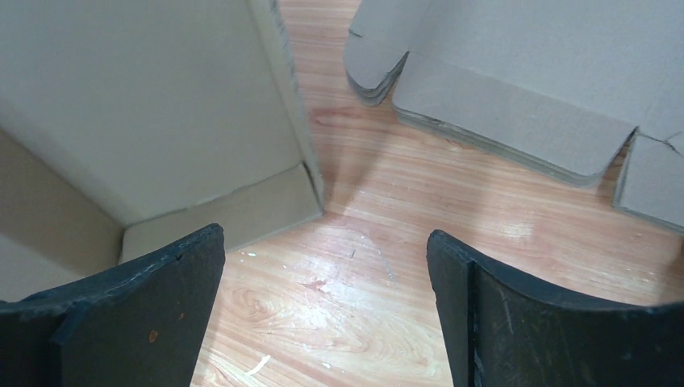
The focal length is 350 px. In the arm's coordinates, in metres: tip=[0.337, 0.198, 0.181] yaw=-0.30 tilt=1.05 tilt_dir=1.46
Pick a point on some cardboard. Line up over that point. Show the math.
Cardboard: at (150, 98)
Going straight down, the gripper lands at: (392, 236)
Offset right in the picture ~ -0.141 m
Offset up in the picture ~ 0.094 m
Picture right, in the arm's axes = (cos(yaw), sin(yaw)) = (cos(-0.30), sin(-0.30)) = (0.955, -0.296)
Picture up, in the arm's axes = (-sin(yaw), cos(yaw)) = (0.296, 0.955)
Move = offset right * picture right + offset up * picture up = -0.141 * (0.955, -0.296) + 0.094 * (0.296, 0.955) = (-0.107, 0.132) m
Goal = tip + move = (0.337, 0.198) + (-0.107, 0.132) = (0.230, 0.330) m
Distance to move = sqrt((-0.107)**2 + 0.132**2) = 0.170 m
Lined up already (within 0.02 m)? 0.170 >= 0.02, so no
